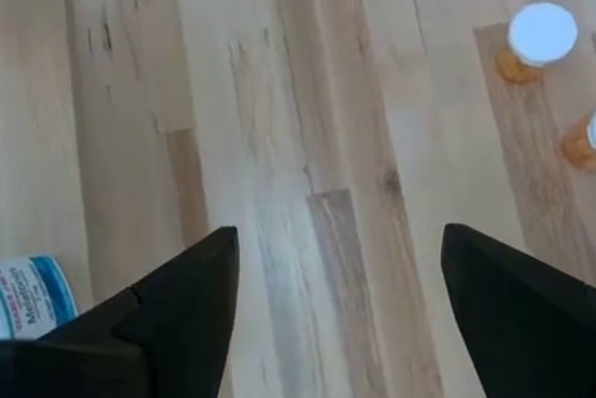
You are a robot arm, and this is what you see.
### To grasp the white cap at (543, 28), what opening width is needed? Give it in cm. Roughly is fine.
about 5 centimetres

### Calculate the distance from the bottle at (3, 299) to the white cap at (543, 28). Give it in cm. Roughly is fine.
about 38 centimetres

### Say which is nearer to the lens: the white cap at (543, 28) or the bottle at (3, 299).
the bottle

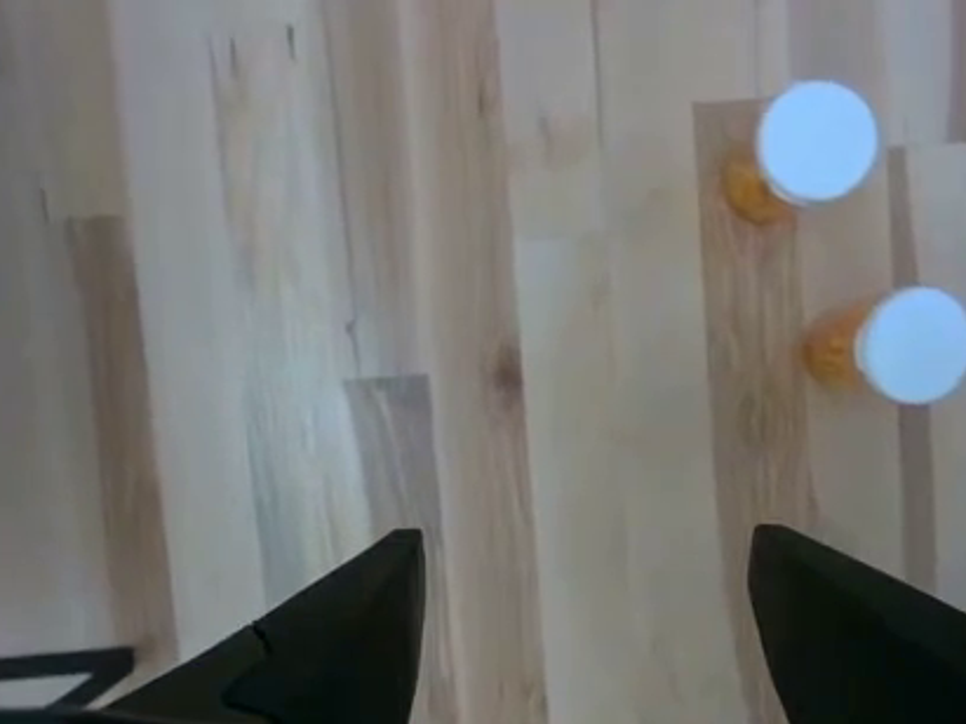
### To grasp the cap at (915, 342), what opening width is needed? Give it in cm. Roughly is fine.
about 5 centimetres

